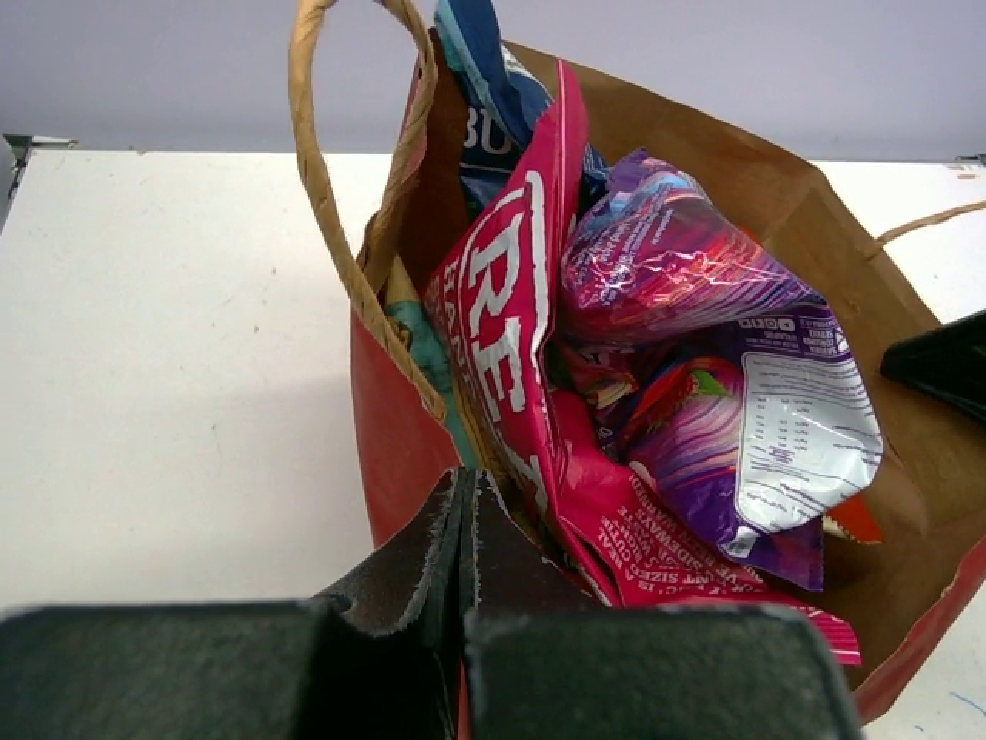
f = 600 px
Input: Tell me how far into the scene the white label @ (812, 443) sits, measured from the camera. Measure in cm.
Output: 15.5 cm
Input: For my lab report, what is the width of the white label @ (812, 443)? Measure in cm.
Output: 3.5 cm
